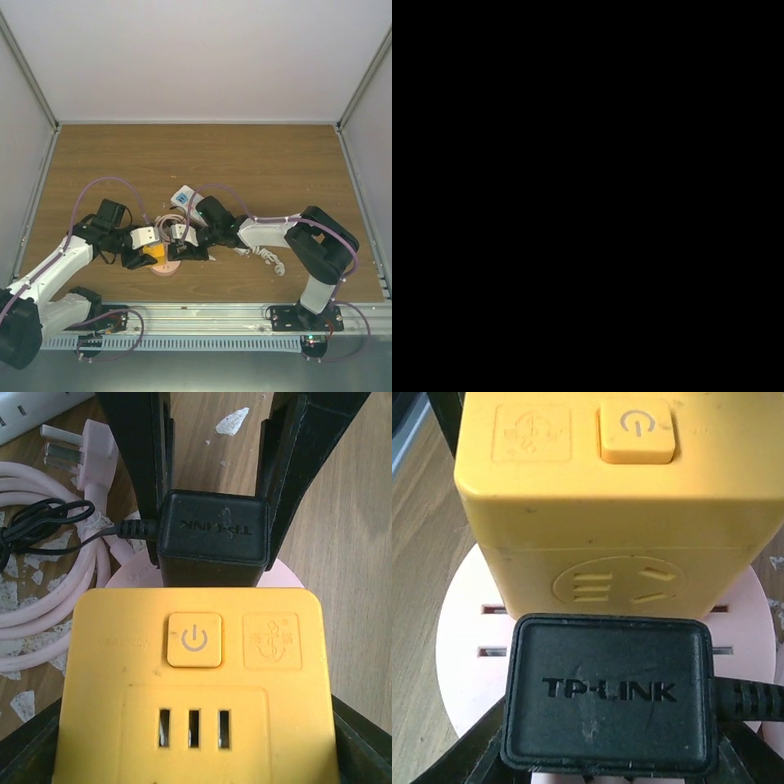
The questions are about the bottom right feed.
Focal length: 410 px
### where's the black plug seen at (609,692) from the tool tip, lateral vertical and depth
1) 0 millimeters right, 25 millimeters up, 20 millimeters back
2) 0 millimeters right, 25 millimeters down, 20 millimeters back
1

